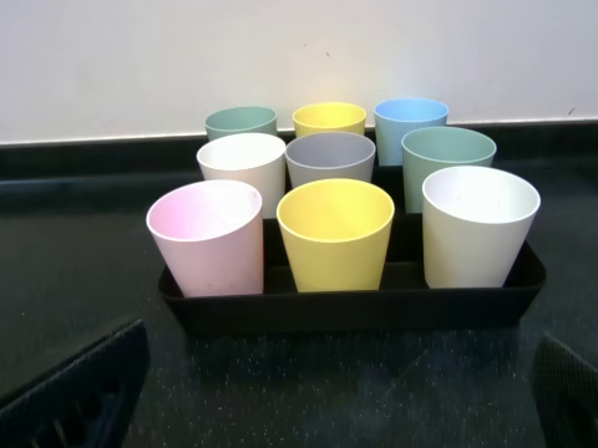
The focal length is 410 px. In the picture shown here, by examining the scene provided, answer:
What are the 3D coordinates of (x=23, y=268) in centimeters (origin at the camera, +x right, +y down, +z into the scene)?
(-25.3, 4.1, 38.1)

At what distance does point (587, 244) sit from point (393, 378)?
9.08 inches

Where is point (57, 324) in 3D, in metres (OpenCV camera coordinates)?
(-0.184, 0.077, 0.316)

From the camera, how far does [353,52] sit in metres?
0.434

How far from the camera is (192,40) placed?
44.1 centimetres

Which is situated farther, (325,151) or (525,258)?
(325,151)

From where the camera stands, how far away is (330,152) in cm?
36.6

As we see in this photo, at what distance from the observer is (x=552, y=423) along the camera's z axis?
0.257ft

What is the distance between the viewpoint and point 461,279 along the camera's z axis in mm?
266

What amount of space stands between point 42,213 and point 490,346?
0.467 meters

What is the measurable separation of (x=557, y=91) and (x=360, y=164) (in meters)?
0.294

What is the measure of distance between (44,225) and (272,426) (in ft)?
1.149

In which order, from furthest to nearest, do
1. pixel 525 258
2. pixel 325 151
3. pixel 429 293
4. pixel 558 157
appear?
pixel 558 157, pixel 325 151, pixel 525 258, pixel 429 293

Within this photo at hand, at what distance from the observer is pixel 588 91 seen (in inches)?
17.29

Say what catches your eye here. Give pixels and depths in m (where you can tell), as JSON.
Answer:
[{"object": "white wall", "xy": [328, 50], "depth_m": 0.434}, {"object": "black tray", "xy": [353, 310], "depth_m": 0.264}, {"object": "pink cup", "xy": [208, 237]}, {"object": "white cup", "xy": [479, 224], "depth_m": 0.234}, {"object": "yellow cup", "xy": [336, 233]}]

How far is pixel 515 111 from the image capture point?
45.6 centimetres

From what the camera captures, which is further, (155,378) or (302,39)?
(302,39)

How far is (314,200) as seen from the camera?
0.932 ft
